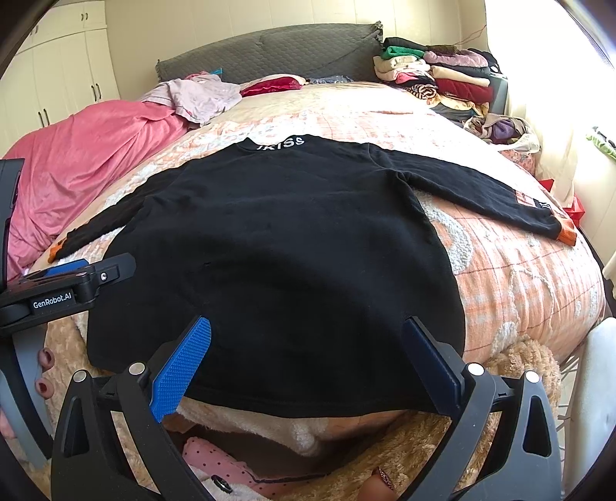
**Question:** In this image, which is closer: the surface at (x=460, y=144) or the surface at (x=343, y=256)?
(A) the surface at (x=343, y=256)
(B) the surface at (x=460, y=144)
**Answer:** A

**Question:** The surface at (x=416, y=202) and the surface at (x=184, y=382): which is further from the camera?
(A) the surface at (x=416, y=202)
(B) the surface at (x=184, y=382)
**Answer:** A

**Question:** How far back from the lens is the surface at (x=186, y=318)?
(A) 192 millimeters
(B) 51 millimeters
(C) 99 millimeters
**Answer:** A

**Question:** Give me the range from the camera to the surface at (x=119, y=367).
(A) 230 millimeters
(B) 117 millimeters
(C) 164 millimeters
(D) 84 millimeters
**Answer:** C

**Question:** what is distance of the surface at (x=327, y=349) to the camera
(A) 173 millimeters
(B) 256 millimeters
**Answer:** A

